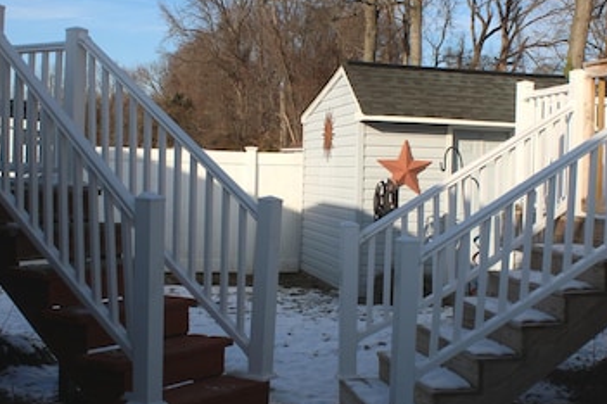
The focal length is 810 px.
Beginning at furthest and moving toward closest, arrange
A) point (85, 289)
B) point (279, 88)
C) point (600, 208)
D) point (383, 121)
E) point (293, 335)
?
point (279, 88) > point (383, 121) > point (293, 335) > point (600, 208) > point (85, 289)

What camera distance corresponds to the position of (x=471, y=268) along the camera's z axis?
568 centimetres

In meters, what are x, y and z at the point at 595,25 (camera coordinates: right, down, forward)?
(8.04, -4.88, 21.89)

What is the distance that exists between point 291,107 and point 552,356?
68.1 feet

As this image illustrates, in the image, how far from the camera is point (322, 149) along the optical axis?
464 inches

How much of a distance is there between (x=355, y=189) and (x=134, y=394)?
6604 mm

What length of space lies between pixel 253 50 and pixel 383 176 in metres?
16.3

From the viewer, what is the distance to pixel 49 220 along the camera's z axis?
14.3ft

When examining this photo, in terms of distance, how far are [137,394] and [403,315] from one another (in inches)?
53.8

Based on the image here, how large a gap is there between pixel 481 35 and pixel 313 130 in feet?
46.5

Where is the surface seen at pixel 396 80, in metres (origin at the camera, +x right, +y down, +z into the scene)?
(1.26, -1.64, 10.81)

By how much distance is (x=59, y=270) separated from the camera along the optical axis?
4.23 metres

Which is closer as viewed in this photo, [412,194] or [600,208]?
[600,208]

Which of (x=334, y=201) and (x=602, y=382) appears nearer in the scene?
(x=602, y=382)

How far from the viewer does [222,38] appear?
25.9 meters

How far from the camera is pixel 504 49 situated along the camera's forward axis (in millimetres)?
24537

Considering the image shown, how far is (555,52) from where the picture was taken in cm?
2368

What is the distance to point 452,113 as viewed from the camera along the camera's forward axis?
1023 cm

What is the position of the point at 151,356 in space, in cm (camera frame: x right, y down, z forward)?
(-71, 73, 385)

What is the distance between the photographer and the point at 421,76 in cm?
1110

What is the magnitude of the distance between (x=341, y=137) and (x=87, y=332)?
6929mm

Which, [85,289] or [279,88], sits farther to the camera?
[279,88]

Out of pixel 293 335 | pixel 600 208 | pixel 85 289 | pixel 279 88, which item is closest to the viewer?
pixel 85 289
